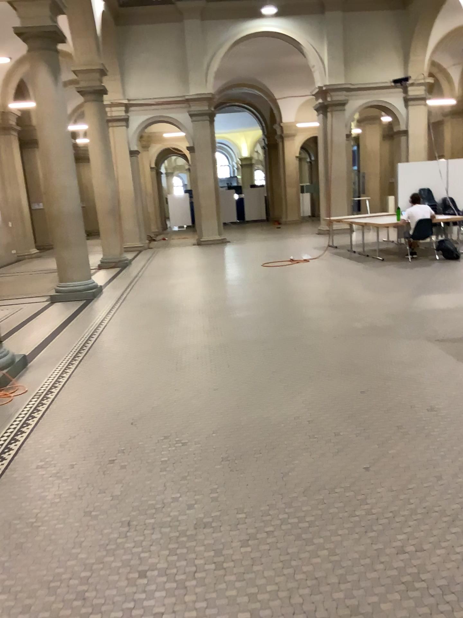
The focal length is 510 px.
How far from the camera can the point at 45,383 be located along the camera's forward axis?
173 inches

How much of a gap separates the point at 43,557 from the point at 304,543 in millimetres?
1126

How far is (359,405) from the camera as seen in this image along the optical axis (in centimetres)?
351

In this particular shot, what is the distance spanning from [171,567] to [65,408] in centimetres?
203

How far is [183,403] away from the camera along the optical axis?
3773mm

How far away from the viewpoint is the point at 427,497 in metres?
2.43

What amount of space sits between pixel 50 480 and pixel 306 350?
2.61m

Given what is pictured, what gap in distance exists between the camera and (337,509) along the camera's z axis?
239 centimetres

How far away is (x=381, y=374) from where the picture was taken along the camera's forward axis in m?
4.04

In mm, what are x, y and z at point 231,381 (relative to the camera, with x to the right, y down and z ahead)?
(8, 636, 4121)

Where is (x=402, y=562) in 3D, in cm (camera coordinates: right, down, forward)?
(68, 103, 203)

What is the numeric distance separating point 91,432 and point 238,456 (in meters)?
1.07

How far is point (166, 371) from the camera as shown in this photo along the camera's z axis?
4.47m

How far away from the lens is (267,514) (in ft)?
7.88

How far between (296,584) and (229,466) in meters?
0.94

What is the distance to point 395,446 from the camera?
9.55 ft

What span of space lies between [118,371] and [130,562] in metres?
2.52

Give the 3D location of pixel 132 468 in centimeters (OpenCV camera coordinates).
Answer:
(-55, 94, 290)
